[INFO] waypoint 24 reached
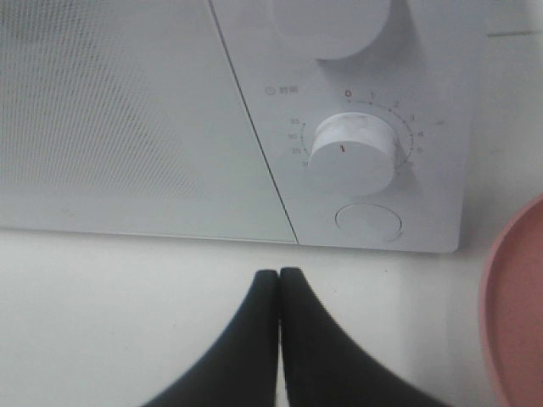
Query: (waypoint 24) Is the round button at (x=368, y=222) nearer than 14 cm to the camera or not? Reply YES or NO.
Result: NO.
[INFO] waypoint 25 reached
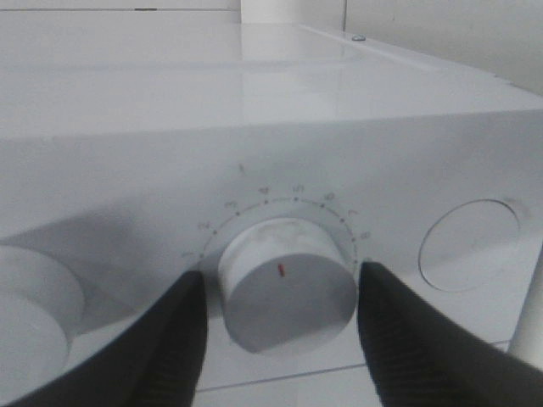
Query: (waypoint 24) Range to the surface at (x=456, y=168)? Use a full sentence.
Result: The surface at (x=456, y=168) is at a depth of 18.9 cm.
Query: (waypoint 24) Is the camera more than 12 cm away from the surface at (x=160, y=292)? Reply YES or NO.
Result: YES.
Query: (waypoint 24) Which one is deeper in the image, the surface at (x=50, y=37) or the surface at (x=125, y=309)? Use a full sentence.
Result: For the surface at (x=125, y=309) versus the surface at (x=50, y=37), the deeper object is the surface at (x=125, y=309).
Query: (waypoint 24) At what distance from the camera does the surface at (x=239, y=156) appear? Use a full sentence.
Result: From the lens, the surface at (x=239, y=156) is about 21.6 cm away.
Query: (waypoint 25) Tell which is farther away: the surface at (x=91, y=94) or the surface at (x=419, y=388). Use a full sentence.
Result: Measured from the camera, the farther of the surface at (x=91, y=94) and the surface at (x=419, y=388) is the surface at (x=91, y=94).
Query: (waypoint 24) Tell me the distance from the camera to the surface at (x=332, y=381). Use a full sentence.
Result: Seen from the camera, the surface at (x=332, y=381) lies at a depth of 6.6 cm.
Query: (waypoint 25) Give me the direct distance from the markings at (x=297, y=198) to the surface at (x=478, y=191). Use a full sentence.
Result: In the real scene, the markings at (x=297, y=198) and the surface at (x=478, y=191) are separated by 5.7 cm, point to point.
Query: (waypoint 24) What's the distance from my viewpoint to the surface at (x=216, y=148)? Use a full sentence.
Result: The scene depth at the surface at (x=216, y=148) is 21.5 cm.
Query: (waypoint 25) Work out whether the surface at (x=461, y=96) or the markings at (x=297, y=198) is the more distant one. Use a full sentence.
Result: Comparing how far the surface at (x=461, y=96) and the markings at (x=297, y=198) are from the camera, the farther is the surface at (x=461, y=96).
